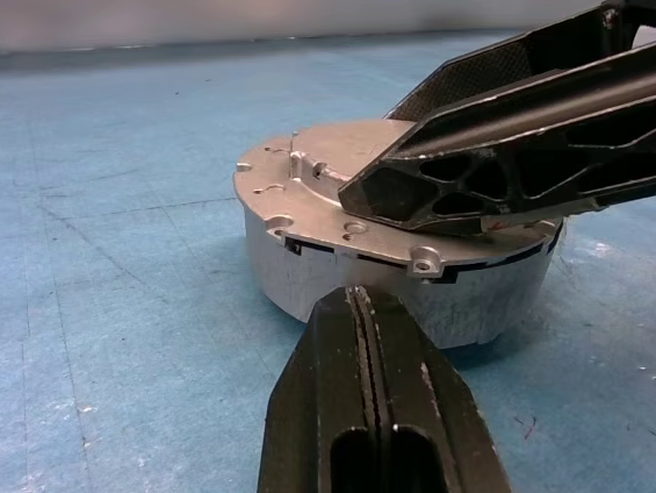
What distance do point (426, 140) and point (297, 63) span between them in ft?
1.302

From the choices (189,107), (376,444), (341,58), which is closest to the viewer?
(376,444)

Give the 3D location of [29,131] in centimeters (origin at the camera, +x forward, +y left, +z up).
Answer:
(27.1, 18.3, 7.0)

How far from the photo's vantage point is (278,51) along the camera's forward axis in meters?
0.496

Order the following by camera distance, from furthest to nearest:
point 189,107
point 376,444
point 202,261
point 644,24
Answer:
point 189,107 > point 202,261 > point 644,24 > point 376,444

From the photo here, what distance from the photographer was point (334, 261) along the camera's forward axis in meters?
0.102

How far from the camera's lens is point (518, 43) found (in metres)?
0.134

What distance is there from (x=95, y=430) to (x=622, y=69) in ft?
0.414

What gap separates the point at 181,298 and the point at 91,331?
0.028 meters

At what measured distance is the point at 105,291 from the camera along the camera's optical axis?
0.475 ft

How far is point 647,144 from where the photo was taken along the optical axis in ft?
0.249

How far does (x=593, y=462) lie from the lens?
0.103 m

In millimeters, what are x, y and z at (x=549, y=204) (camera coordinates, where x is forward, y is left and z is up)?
(87, -41, 8)

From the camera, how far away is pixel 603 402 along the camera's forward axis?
0.384 feet

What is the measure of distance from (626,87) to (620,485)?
81mm

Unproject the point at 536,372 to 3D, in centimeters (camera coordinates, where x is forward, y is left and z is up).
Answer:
(12.4, -5.6, -3.4)

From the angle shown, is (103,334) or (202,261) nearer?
(103,334)

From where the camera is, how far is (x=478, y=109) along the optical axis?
0.086 meters

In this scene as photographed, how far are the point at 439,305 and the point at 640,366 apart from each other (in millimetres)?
70

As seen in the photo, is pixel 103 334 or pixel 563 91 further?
pixel 103 334

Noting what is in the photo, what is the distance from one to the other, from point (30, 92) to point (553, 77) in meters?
0.394

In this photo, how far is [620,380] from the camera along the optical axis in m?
0.124

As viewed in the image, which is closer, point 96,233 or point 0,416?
point 0,416
